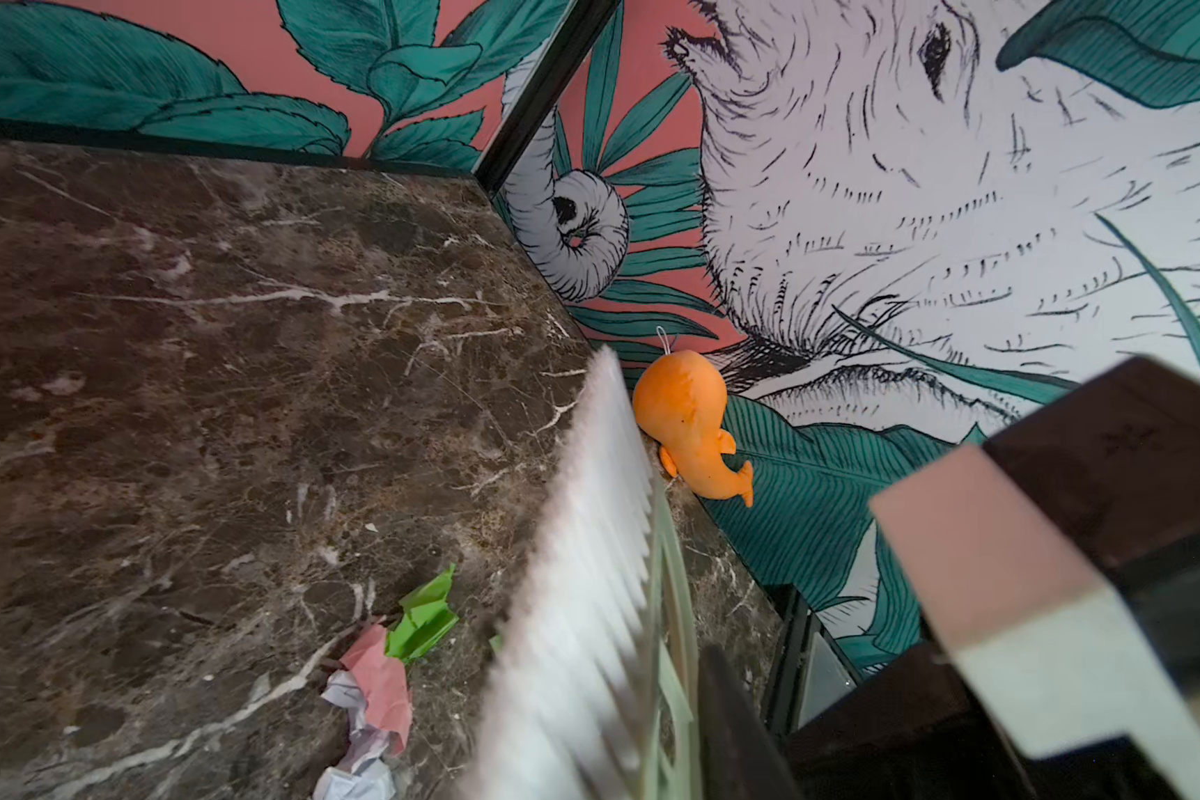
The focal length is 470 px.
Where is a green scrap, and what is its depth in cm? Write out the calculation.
Location: (428, 616)
Endpoints: (406, 596), (444, 634)
Apparent size = √((444 - 406)² + (634 - 596)²) = 54 px
Actual size ≈ 3.6 cm
Distance = focal length · actual size / apparent size = 470 · 3.6 / 54 = 31.3 cm
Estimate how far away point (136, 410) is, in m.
0.28
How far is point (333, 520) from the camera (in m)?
0.33
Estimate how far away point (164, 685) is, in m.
0.24
